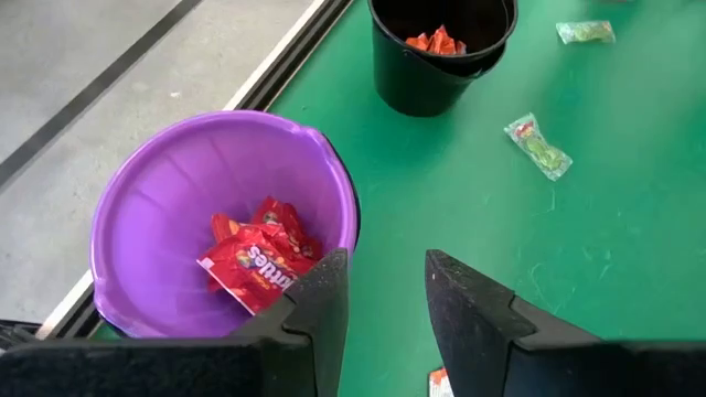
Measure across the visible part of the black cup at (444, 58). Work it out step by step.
Real size ~ 12.4 cm
Endpoints: (374, 58), (500, 58)
Size in pixels = 500 - 374 = 126 px
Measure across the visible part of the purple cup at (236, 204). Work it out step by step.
Real size ~ 16.9 cm
Endpoints: (93, 299), (329, 143)
Size in pixels = sqrt((329 - 93)**2 + (299 - 143)**2) = 283 px
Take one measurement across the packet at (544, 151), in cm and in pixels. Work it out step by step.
Real size ~ 8.0 cm
Endpoints: (517, 120), (562, 173)
Size in pixels = sqrt((562 - 517)**2 + (173 - 120)**2) = 70 px
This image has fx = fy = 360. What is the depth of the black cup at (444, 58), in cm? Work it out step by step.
Distance from the camera = focal length * real size / size in pixels = 360 * 12.4 / 126 = 35.4 cm
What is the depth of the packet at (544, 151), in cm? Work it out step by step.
Distance from the camera = focal length * real size / size in pixels = 360 * 8.0 / 70 = 41.1 cm
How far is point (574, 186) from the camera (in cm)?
40.1
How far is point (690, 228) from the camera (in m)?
0.387
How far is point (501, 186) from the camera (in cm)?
39.7
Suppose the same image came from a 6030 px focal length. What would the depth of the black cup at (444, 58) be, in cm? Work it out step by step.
Distance from the camera = focal length * real size / size in pixels = 6030 * 12.4 / 126 = 593.4 cm
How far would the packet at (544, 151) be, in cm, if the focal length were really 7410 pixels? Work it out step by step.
Distance from the camera = focal length * real size / size in pixels = 7410 * 8.0 / 70 = 846.9 cm
